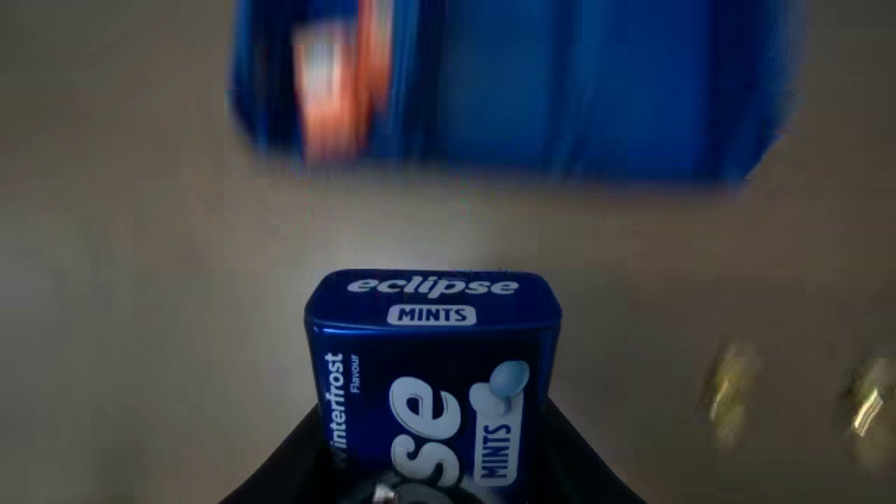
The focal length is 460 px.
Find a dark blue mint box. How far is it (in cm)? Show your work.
Pixel: (434, 340)
Edges: (317, 385), (548, 388)
Size in the image = sqrt((548 - 317)^2 + (388 - 385)^2) = 231 px
Real size ≈ 3.3 cm
Depth = focal length * real size / size in the image = 460 * 3.3 / 231 = 6.6 cm
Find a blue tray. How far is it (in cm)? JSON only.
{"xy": [626, 90], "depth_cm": 31.9}
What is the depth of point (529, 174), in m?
0.320
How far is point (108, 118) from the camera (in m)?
0.356
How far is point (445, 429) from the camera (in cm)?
6.7
